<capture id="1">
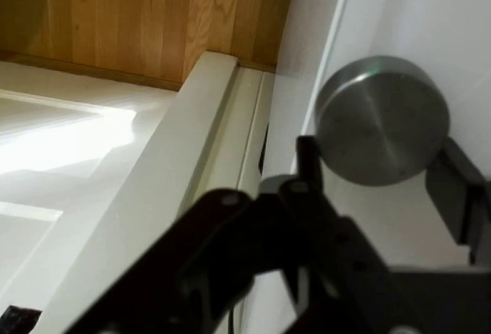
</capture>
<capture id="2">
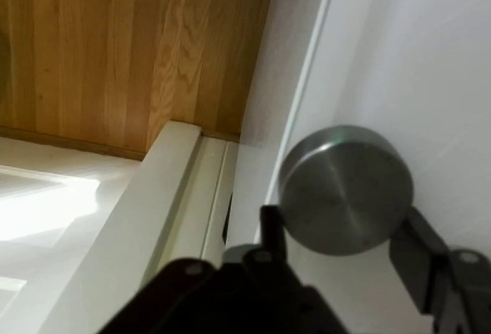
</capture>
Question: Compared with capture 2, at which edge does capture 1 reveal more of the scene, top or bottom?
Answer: Bottom.

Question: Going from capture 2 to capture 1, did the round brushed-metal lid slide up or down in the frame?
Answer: Up.

